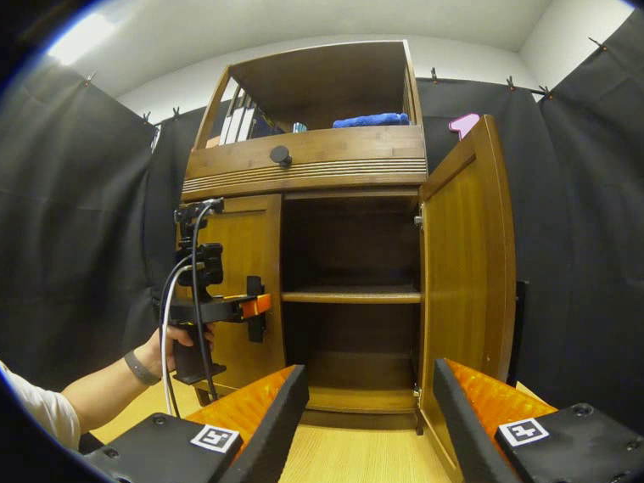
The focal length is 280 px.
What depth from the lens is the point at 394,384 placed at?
1.992 ft

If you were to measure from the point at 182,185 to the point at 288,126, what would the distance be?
61.0 cm

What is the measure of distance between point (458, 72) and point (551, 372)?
1.61 metres

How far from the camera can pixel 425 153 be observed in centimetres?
48.6

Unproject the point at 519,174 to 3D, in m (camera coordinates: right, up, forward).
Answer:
(0.752, 0.310, 0.822)

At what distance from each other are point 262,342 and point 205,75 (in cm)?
184.3

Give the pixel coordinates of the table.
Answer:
(363, 482)

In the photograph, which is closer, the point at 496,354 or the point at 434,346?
the point at 496,354

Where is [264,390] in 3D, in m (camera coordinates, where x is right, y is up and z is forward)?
(-0.032, -0.083, 0.115)

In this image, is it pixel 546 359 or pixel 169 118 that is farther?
pixel 169 118

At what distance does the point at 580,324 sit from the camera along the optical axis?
62.3 centimetres

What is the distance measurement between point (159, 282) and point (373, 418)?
112.3 centimetres

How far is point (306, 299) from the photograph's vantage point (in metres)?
0.53

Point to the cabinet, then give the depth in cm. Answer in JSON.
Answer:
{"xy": [311, 160], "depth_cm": 53.6}

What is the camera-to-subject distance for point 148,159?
1.19 m

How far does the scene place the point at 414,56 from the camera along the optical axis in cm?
104.8

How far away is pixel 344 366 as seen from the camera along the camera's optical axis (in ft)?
2.49

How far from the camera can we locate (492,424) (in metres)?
0.07

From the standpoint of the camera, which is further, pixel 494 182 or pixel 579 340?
pixel 579 340
